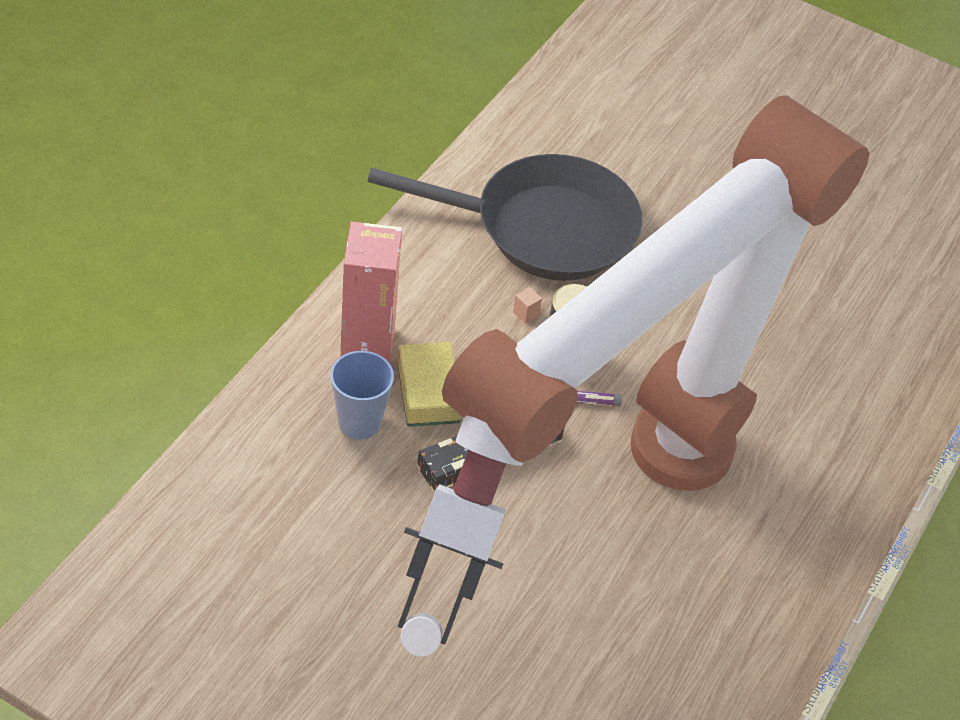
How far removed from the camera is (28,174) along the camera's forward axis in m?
3.679

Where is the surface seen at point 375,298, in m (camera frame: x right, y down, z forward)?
(-0.136, -0.080, 2.240)

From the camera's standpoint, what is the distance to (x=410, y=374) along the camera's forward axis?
230.3cm

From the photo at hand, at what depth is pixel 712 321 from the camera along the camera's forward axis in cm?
210.2

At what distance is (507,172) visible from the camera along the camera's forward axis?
8.420ft

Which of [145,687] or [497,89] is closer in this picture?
[145,687]

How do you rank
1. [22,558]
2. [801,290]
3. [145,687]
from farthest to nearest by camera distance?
[22,558] → [801,290] → [145,687]

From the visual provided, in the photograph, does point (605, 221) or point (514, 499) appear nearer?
point (514, 499)

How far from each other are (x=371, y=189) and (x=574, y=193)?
1.209 m

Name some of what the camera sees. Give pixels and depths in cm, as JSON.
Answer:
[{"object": "block", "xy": [527, 305], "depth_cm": 240.4}, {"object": "cylinder", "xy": [421, 634], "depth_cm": 196.9}]

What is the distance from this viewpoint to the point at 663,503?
2255 millimetres

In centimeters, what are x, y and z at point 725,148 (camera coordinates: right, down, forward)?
(38.6, -33.2, 269.5)

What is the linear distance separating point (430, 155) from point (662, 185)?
126.7 centimetres

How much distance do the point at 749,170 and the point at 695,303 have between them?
55.7 cm

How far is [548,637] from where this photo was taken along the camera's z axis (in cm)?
211.3

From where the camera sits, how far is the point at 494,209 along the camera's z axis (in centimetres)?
254.8

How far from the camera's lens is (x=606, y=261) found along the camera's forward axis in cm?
251.5

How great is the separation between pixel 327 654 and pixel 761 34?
137.7 cm
